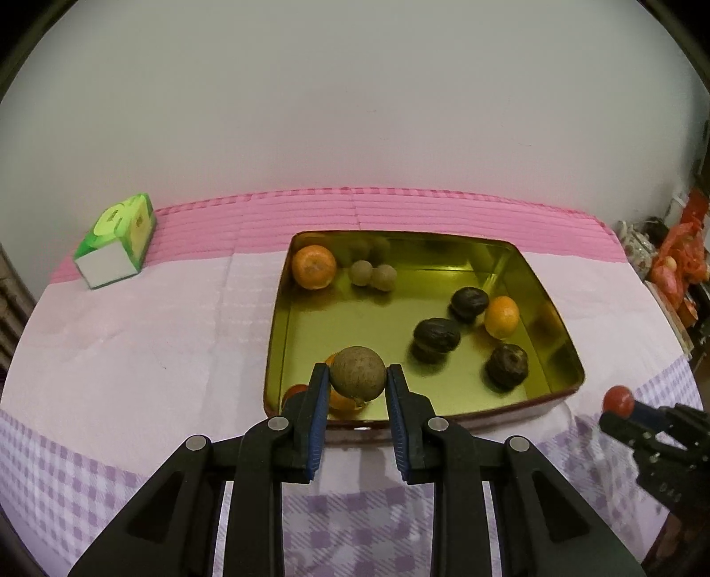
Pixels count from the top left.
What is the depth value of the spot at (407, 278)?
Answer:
~11.1 inches
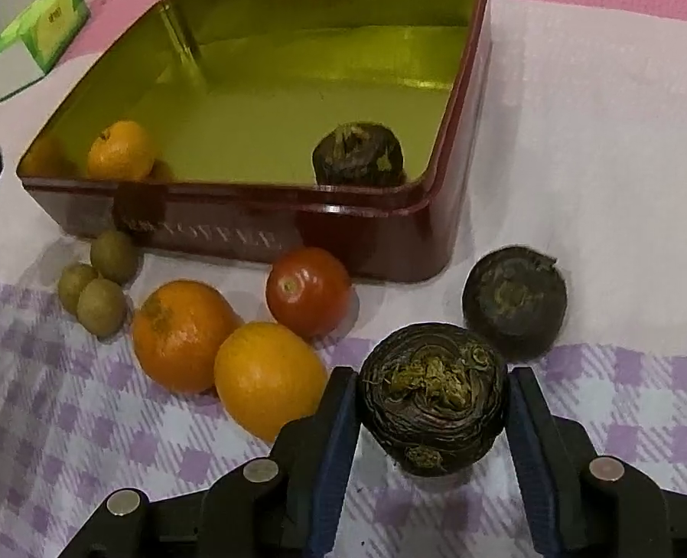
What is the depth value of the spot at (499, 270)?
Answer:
~5.8 inches
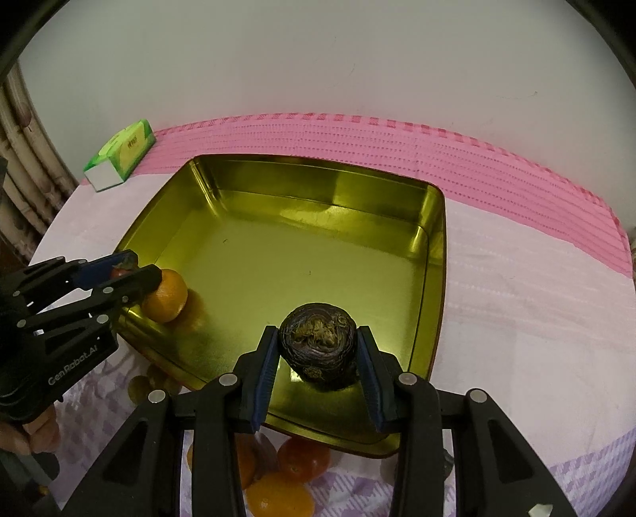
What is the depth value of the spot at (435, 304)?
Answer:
~4.8 inches
